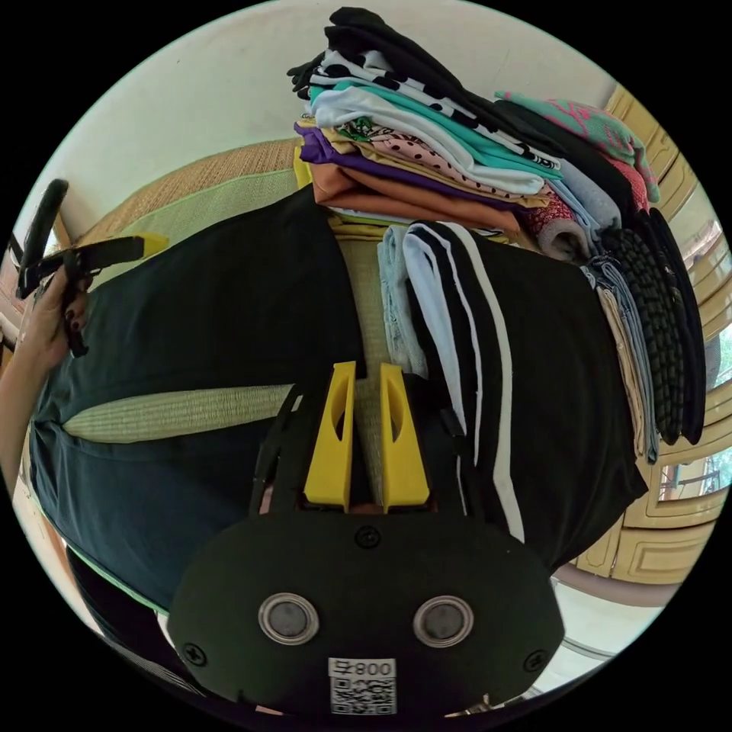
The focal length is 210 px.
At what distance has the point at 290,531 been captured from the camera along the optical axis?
4.4cm

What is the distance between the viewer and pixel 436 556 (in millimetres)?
39

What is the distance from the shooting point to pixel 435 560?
1.52 inches

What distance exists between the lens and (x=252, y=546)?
0.04m

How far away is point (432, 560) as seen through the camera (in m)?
0.04

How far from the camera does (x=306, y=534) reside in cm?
4.4

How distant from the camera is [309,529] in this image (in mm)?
45

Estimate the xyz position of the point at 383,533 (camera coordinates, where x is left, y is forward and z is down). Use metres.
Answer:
(-0.003, 0.045, 0.040)

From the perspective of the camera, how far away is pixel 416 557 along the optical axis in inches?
1.56

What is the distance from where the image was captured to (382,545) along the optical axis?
4.2 centimetres

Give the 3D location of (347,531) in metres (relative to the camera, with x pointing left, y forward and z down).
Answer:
(0.006, 0.045, 0.040)
